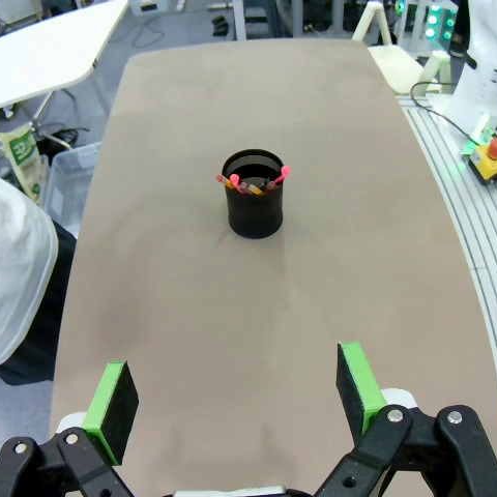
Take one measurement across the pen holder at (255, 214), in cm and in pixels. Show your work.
Real size ~ 12.3 cm
Edges: (251, 150), (256, 238)
Size in pixels = sqrt((256 - 251)**2 + (238 - 150)**2) = 88 px
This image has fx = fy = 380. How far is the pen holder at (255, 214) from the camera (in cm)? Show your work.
Depth = focal length * real size / size in pixels = 380 * 12.3 / 88 = 53.1 cm
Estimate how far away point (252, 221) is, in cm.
50.3
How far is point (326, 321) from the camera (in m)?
0.47
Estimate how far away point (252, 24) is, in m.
2.55
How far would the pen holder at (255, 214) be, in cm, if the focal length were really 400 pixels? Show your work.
Depth = focal length * real size / size in pixels = 400 * 12.3 / 88 = 55.9 cm
